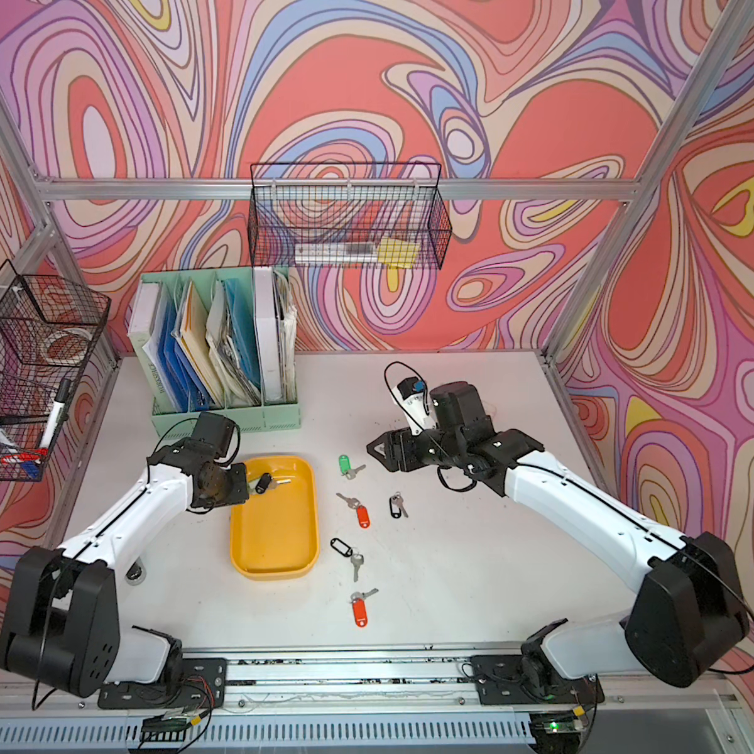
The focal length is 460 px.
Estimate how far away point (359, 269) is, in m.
1.087
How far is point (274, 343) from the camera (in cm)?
97.5
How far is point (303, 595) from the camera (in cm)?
85.2
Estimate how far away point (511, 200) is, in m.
0.960
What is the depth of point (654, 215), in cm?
90.0
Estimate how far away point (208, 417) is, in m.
0.707
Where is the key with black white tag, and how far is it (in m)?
(336, 543), 0.903 m
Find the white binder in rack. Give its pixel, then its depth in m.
(267, 334), 0.954 m
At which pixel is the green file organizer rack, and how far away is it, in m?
(217, 347), 0.933 m
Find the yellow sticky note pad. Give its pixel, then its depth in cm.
(392, 251), 93.1 cm
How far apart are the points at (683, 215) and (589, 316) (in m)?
0.313
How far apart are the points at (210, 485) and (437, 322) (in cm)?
79.6
